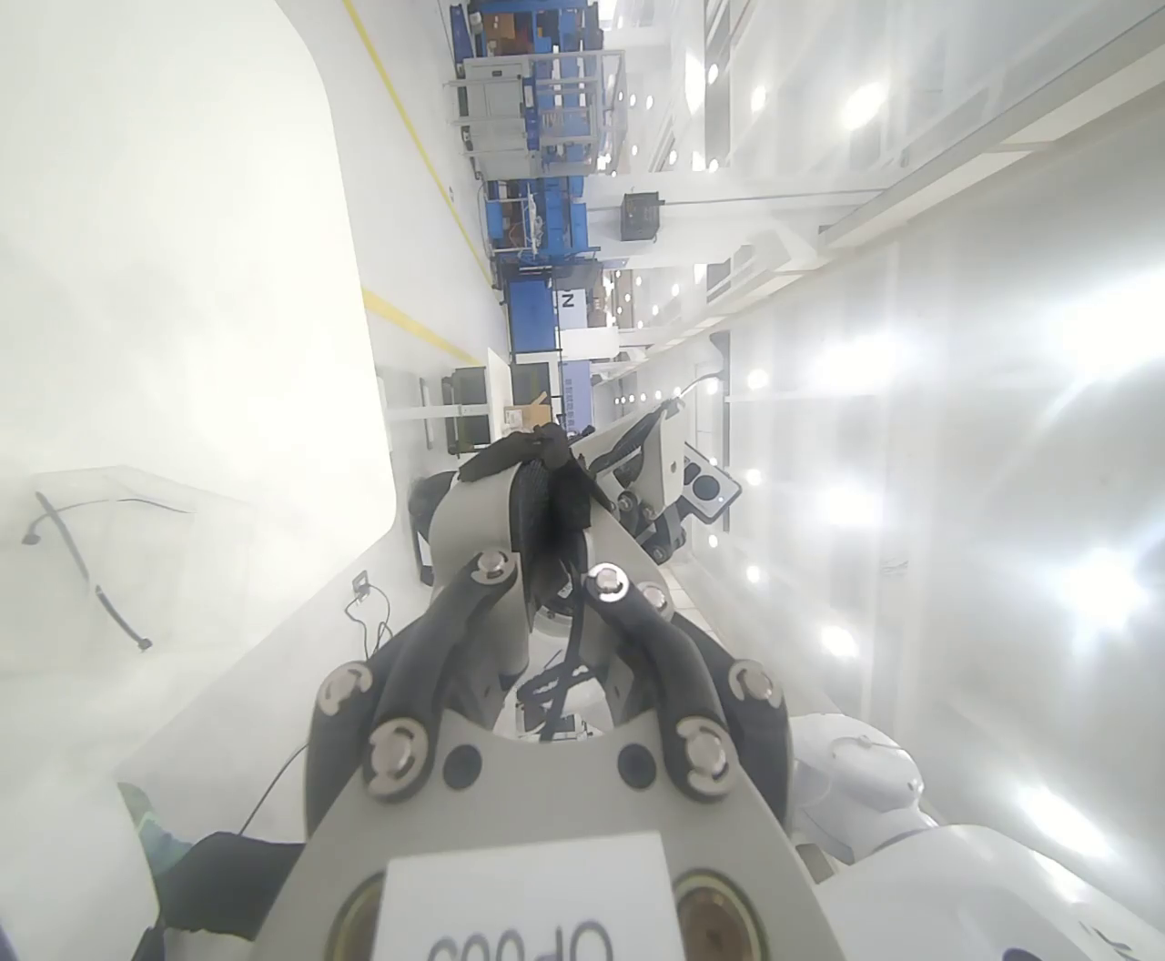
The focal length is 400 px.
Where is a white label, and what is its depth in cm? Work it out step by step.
Location: (596, 899)
Edges: (383, 896), (672, 896)
Size in the image = 672 - 383 = 289 px
Physical size ≈ 3.4 cm
Distance = focal length × physical size / size in the image = 400 × 3.4 / 289 = 4.7 cm
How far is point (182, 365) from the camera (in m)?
0.283
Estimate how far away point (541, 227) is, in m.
5.279
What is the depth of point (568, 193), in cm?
500.8
